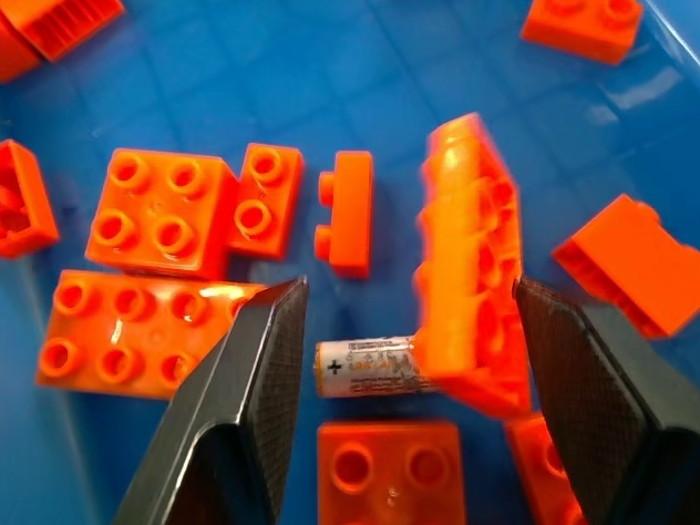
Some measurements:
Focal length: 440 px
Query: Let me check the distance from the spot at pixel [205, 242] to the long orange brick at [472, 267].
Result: 2.6 inches
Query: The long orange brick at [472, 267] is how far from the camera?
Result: 3.4 inches
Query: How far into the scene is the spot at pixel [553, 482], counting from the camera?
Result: 3.9 inches
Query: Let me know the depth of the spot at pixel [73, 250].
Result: 5.2 inches
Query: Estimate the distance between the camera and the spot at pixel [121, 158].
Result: 4.6 inches
